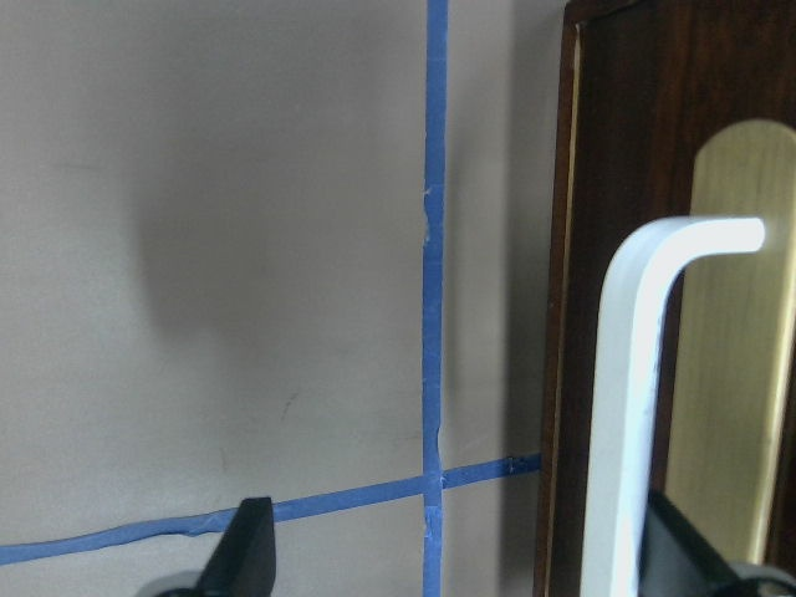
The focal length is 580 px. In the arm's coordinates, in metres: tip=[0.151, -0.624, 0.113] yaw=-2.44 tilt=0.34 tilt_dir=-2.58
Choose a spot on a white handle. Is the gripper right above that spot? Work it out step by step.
White handle: pixel (634, 399)
Spot straight below the gripper: (347, 387)
Gap right in the image: about 0.041 m
Gap up in the image: about 0.033 m, ignoring height (the point only appears below the landing spot because of the viewpoint)
Image right, in the arm's axes = (cos(yaw), sin(yaw)) = (cos(-2.44), sin(-2.44)) = (-0.764, -0.645)
Image up, in the arm's axes = (-sin(yaw), cos(yaw)) = (0.645, -0.764)
Move = gap right * image right + gap up * image up = 0.041 * (-0.764, -0.645) + 0.033 * (0.645, -0.764) = (-0.010, -0.052) m
New position = tip + move = (0.151, -0.624) + (-0.010, -0.052) = (0.141, -0.676) m
Distance to move = sqrt((-0.010)^2 + (-0.052)^2) = 0.053 m
Lined up (within 0.02 m)? 0.053 >= 0.02, so no
